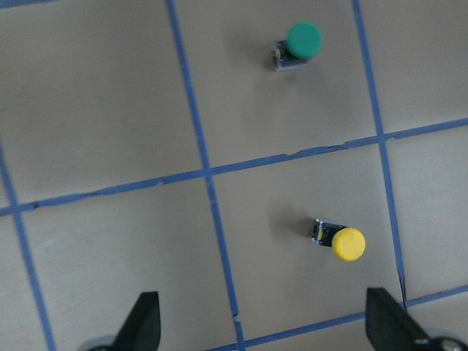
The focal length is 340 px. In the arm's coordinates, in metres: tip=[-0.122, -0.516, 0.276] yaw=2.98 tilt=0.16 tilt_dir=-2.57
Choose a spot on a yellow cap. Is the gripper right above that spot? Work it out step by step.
Yellow cap: at (348, 241)
Spot straight below the gripper: (219, 219)
Gap right in the image ~ 0.135 m
Gap up in the image ~ -0.018 m
Image right, in the arm's axes = (cos(yaw), sin(yaw)) = (cos(2.98), sin(2.98)) = (-0.987, 0.161)
Image up, in the arm's axes = (-sin(yaw), cos(yaw)) = (-0.161, -0.987)
Move = gap right * image right + gap up * image up = 0.135 * (-0.987, 0.161) + (-0.018) * (-0.161, -0.987) = (-0.130, 0.040) m
Goal = tip + move = (-0.122, -0.516) + (-0.130, 0.040) = (-0.252, -0.476) m
Distance to move = sqrt((-0.130)**2 + 0.040**2) = 0.136 m
Lined up (within 0.02 m)? 0.136 >= 0.02, so no
